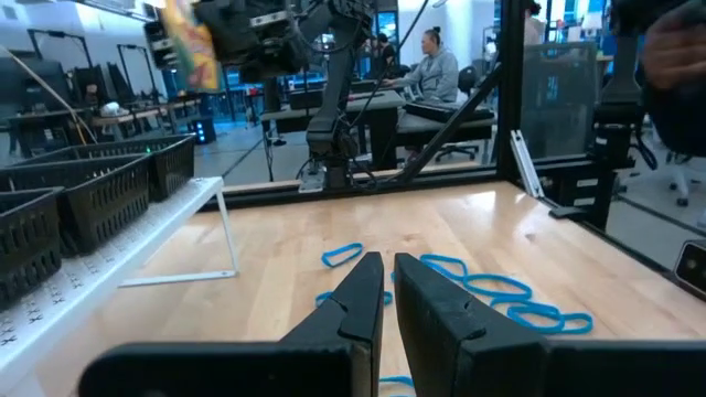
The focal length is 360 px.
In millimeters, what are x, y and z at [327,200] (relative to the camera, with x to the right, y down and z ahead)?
(-60, -4, 741)

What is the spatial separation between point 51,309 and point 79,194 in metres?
0.08

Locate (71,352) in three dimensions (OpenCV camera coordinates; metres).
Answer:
(-0.295, 0.155, 0.366)

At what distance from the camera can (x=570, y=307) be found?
1.192 ft

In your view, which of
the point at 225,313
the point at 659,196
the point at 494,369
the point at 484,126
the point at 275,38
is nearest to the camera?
the point at 494,369

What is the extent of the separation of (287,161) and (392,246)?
0.84 meters

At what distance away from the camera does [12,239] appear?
19.1 cm

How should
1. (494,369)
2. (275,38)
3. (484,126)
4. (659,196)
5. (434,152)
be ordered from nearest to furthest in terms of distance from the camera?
(494,369)
(275,38)
(434,152)
(484,126)
(659,196)

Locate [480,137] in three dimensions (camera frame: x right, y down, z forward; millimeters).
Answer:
(392, -205, 1123)

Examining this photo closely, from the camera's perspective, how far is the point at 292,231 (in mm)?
610

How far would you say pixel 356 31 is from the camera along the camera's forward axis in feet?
2.33

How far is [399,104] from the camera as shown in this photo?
3.628 feet

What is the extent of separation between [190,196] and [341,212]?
0.33 m

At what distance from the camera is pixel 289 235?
0.60m

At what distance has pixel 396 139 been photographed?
113.3cm

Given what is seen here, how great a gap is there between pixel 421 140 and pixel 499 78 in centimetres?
44.9

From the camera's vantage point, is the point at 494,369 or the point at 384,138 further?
the point at 384,138

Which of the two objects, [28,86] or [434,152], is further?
[28,86]

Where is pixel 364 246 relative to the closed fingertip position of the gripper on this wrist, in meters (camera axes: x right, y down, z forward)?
(0.003, 0.047, 0.423)

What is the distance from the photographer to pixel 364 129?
44.10 inches

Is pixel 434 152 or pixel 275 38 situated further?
pixel 434 152

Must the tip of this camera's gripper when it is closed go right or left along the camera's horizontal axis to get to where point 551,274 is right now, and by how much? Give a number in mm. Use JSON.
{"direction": "right", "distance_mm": 222}

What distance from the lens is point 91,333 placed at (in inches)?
15.49

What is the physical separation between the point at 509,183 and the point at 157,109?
16.229ft

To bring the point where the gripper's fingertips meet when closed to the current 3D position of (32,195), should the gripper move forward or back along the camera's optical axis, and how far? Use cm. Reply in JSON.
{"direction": "forward", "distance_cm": 11.2}

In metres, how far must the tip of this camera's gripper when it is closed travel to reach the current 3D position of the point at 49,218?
0.22

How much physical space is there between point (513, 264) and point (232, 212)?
0.53 m
